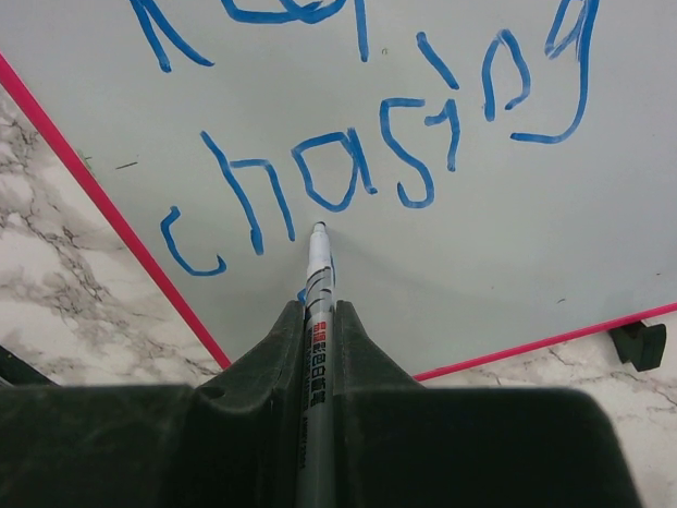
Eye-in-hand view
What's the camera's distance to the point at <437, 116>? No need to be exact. 16 cm
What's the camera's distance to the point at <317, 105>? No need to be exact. 15 cm
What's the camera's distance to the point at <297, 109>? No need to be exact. 16 cm
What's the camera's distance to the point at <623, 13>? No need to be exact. 15 cm
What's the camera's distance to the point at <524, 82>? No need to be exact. 16 cm
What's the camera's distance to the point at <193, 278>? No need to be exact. 19 cm
